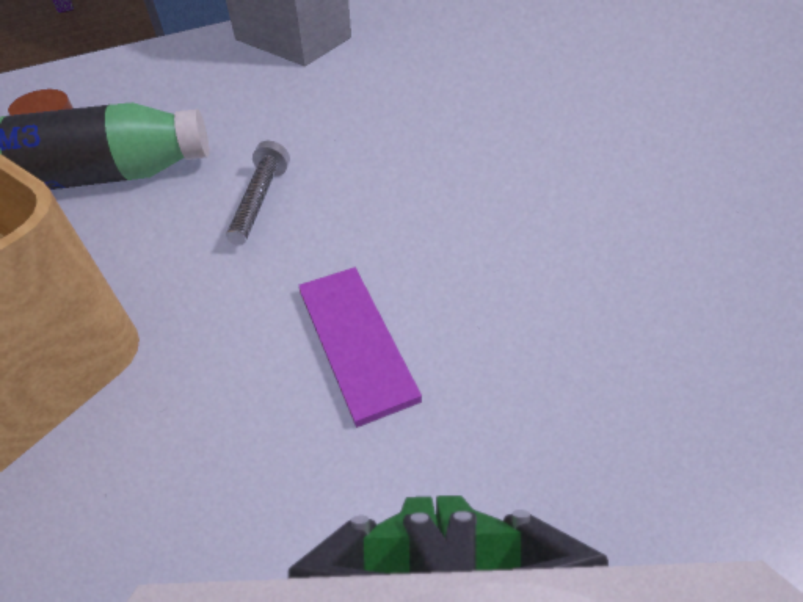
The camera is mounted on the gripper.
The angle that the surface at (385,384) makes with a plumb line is 90°.
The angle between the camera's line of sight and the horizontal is 51°.
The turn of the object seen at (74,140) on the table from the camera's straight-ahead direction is 80°.
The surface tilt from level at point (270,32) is 90°.
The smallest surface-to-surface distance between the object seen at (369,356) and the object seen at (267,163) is 0.04m.
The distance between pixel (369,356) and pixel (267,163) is 0.15m.
